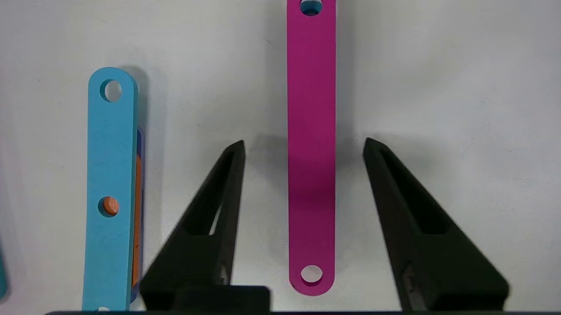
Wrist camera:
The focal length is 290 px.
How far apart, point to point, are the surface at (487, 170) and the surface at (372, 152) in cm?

5.4 cm

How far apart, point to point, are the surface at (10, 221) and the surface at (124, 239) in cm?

6.4 cm

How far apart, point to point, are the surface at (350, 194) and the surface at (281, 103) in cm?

5.2 cm

